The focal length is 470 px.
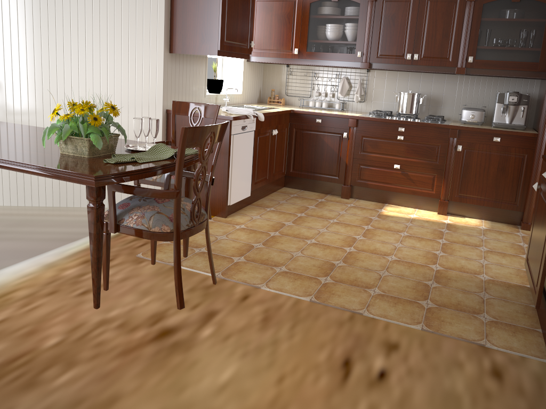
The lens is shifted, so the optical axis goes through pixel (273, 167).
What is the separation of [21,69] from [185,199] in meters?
2.28

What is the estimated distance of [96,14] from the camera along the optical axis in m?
3.53

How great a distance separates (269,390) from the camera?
1.76 metres

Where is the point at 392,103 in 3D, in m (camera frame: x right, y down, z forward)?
(1.24, -0.65, 4.87)

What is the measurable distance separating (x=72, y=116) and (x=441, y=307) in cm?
204

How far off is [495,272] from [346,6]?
2731 millimetres

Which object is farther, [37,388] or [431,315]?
[431,315]

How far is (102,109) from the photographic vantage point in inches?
84.1

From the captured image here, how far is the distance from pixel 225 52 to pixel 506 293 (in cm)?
255

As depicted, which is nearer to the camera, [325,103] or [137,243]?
[137,243]

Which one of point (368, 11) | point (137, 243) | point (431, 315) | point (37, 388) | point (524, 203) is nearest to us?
point (37, 388)

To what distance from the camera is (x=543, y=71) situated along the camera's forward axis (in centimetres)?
390

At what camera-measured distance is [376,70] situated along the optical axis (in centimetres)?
489

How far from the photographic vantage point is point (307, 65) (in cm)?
503

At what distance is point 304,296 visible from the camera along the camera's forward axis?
251cm

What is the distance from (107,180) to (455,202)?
339cm

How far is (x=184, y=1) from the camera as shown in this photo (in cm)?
361

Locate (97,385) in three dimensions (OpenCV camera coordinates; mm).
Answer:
(-642, 802, 1723)

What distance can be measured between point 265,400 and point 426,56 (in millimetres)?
3438

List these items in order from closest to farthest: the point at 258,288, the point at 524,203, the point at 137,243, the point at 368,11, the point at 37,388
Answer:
the point at 37,388 < the point at 258,288 < the point at 137,243 < the point at 524,203 < the point at 368,11

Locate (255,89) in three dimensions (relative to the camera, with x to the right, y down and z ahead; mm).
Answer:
(-193, -868, 5261)

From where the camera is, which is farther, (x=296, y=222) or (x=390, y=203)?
(x=390, y=203)

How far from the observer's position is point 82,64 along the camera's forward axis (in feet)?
11.8
